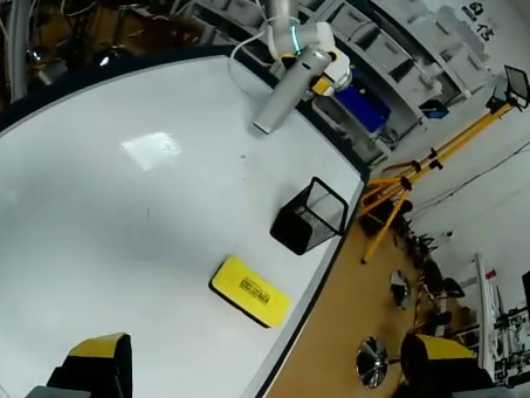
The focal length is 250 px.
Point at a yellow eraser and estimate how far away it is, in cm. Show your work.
Pixel: (234, 282)
Endpoints: (218, 269), (285, 319)
Span in pixels = √((285 - 218)² + (319 - 269)²) = 84 px
Real span ≈ 11.4 cm
Distance from the camera = focal length · real span / span in pixels = 250 · 11.4 / 84 = 33.9 cm
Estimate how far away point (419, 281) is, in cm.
226.6
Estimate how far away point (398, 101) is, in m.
1.75
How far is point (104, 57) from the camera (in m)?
1.20
